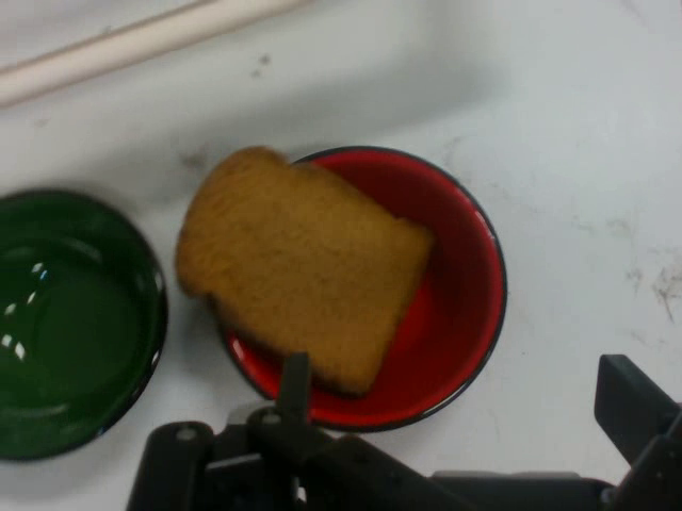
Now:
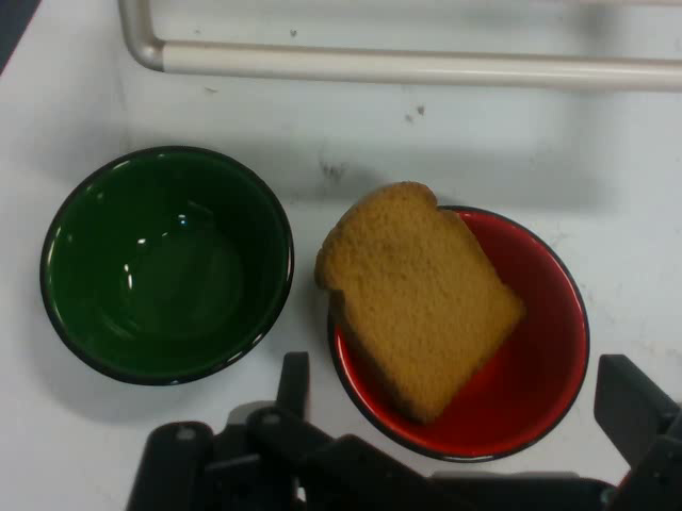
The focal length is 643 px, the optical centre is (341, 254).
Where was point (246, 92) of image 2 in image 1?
[77, 108]
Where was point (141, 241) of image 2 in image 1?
[10, 308]
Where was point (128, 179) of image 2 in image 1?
out of view
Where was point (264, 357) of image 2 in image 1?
[184, 382]
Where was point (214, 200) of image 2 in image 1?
[68, 239]
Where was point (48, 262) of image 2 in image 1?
out of view
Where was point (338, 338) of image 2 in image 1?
[231, 342]
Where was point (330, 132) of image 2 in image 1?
[179, 118]
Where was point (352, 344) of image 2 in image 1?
[249, 343]
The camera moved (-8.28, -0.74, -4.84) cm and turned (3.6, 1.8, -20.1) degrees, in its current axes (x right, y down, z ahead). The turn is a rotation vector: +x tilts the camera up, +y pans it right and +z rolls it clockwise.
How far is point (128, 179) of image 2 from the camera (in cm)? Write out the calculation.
Match in image 1: out of view, so can't triangulate
Estimated depth ≈ 41.8 cm
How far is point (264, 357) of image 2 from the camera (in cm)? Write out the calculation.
Match in image 1: (184, 382)
Lens distortion: small
Without the rotation = (184, 382) rotated by (-3.6, -1.8, 20.1) degrees = (118, 358)
Shift in x = 118 − 264 = -146 px
Pixels from centre = 118 − 341 = -223 px
Depth = (focal length × move right − pixels from centre × move ahead) ÷ shift = (643 × (-8.28) − (-223) × (-4.84)) ÷ (-146) = (-5324.04 − 1079.32) ÷ (-146) = -6403.36 ÷ (-146) = 43.9 cm
